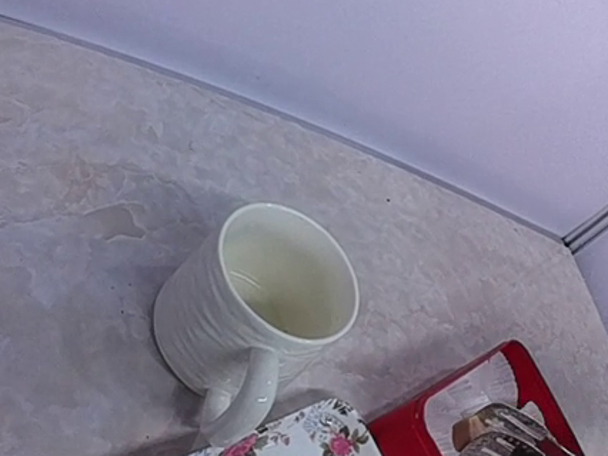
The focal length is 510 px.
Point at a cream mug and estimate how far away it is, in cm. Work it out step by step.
Location: (266, 293)
Edges: (184, 382), (327, 232)
Size in the image = sqrt((327 - 184)^2 + (382 - 232)^2) = 207 px
True size: about 12.2 cm
Distance from the camera = focal length * true size / size in the image = 510 * 12.2 / 207 = 30.1 cm
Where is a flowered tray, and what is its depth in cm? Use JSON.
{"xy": [323, 455], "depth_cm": 30.7}
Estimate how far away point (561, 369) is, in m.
0.556
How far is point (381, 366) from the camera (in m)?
0.388
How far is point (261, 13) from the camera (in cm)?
45.2
